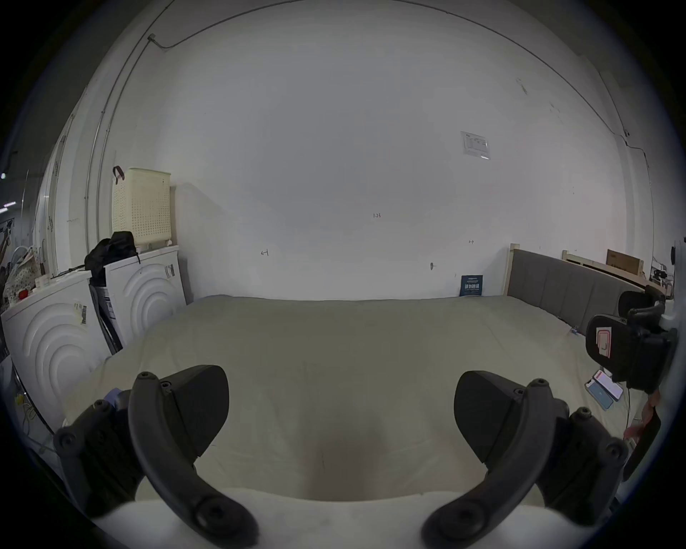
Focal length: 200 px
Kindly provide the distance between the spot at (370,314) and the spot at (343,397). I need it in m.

Approx. 0.523 m

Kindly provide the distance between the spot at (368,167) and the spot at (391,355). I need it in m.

Approx. 0.931 m

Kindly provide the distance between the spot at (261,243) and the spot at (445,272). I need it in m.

Approx. 1.112 m

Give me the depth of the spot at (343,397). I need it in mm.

Approx. 436 mm

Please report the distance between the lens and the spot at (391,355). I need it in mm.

Approx. 608 mm

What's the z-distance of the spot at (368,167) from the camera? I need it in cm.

Approx. 100.3 cm

